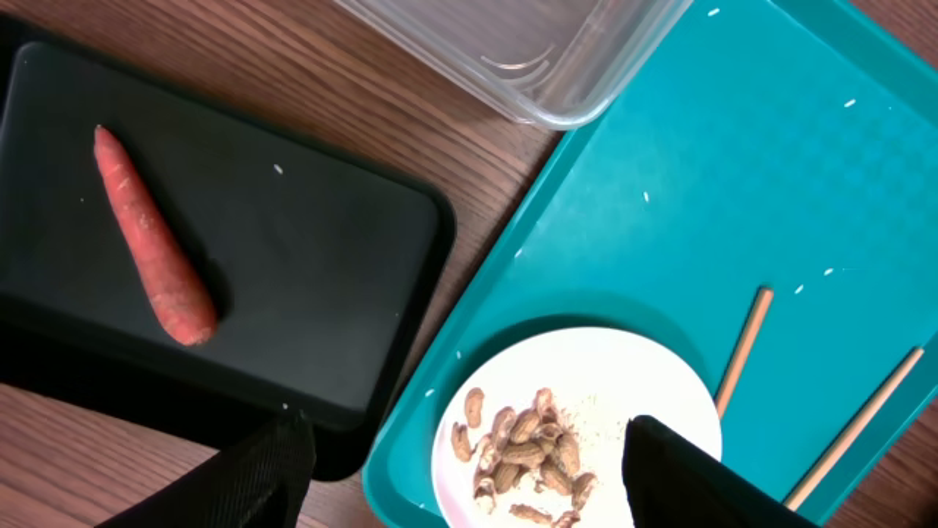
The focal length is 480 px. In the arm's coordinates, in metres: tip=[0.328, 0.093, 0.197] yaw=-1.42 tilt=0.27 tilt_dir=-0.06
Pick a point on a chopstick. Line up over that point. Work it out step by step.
Chopstick: pixel (842, 445)
Where the gripper would land: (450, 259)
Offset right in the image ≈ 0.272 m
Offset up in the image ≈ -0.133 m
Image right, in the arm's axes = (cos(yaw), sin(yaw)) = (cos(-1.42), sin(-1.42)) = (0.150, -0.989)
Image up, in the arm's axes = (-sin(yaw), cos(yaw)) = (0.989, 0.150)
Move = offset right × image right + offset up × image up = 0.272 × (0.150, -0.989) + (-0.133) × (0.989, 0.150) = (-0.091, -0.289) m
Goal = tip + move = (0.328, 0.093) + (-0.091, -0.289) = (0.237, -0.196) m
Distance to move = √((-0.091)² + (-0.289)²) = 0.303 m
Lined up to begin with (within 0.02 m)? 0.303 ≥ 0.02, so no
